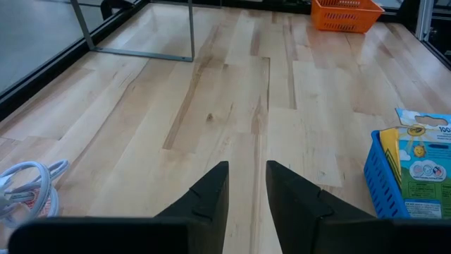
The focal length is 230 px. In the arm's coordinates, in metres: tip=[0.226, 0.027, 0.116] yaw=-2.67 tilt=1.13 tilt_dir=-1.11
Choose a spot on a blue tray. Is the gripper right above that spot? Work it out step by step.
Blue tray: pixel (390, 208)
Spot straight below the gripper: (234, 253)
Error right in the image: about 0.141 m
Error up in the image: about 0.029 m
Image right, in the arm's axes = (cos(yaw), sin(yaw)) = (cos(-2.67), sin(-2.67)) = (-0.891, -0.454)
Image up, in the arm's axes = (-sin(yaw), cos(yaw)) = (0.454, -0.891)
Move = error right * image right + error up * image up = 0.141 * (-0.891, -0.454) + 0.029 * (0.454, -0.891) = (-0.112, -0.090) m
New position = tip + move = (0.226, 0.027) + (-0.112, -0.090) = (0.114, -0.063) m
Distance to move = sqrt((-0.112)^2 + (-0.090)^2) = 0.144 m
Lined up (within 0.02 m)? 0.144 >= 0.02, so no
